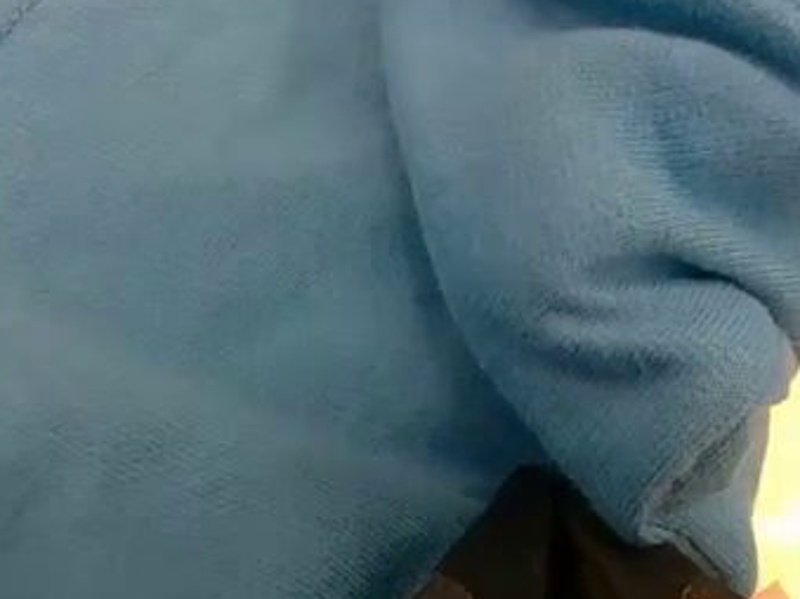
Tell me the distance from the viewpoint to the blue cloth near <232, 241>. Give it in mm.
119
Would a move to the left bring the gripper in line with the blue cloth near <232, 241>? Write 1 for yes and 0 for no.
1
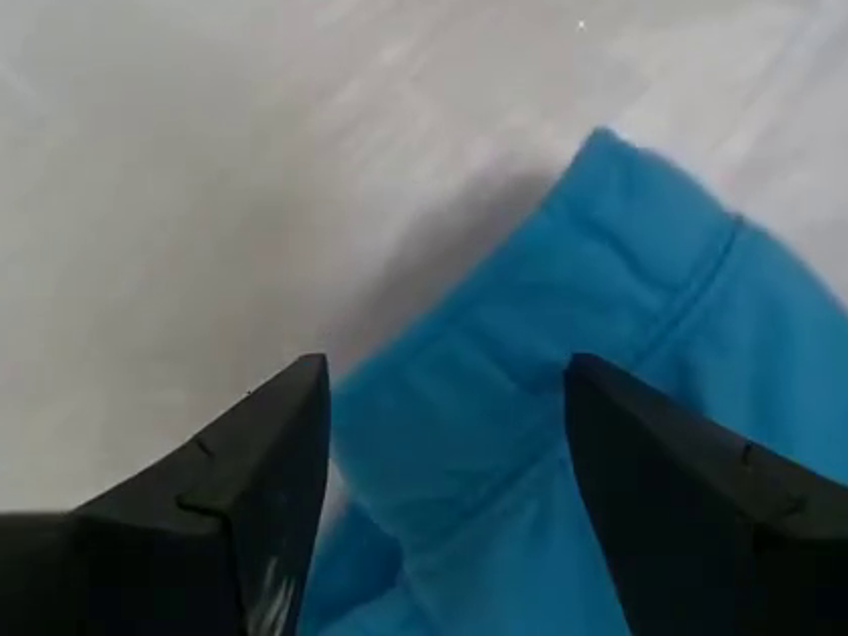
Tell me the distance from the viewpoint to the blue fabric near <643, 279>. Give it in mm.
129
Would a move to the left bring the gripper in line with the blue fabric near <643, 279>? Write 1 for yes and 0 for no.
0
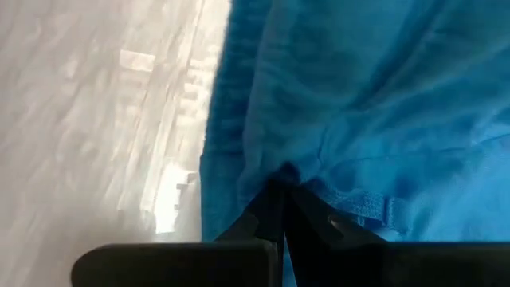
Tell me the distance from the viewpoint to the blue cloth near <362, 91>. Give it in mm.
120
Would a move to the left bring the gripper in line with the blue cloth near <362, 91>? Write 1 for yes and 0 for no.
0
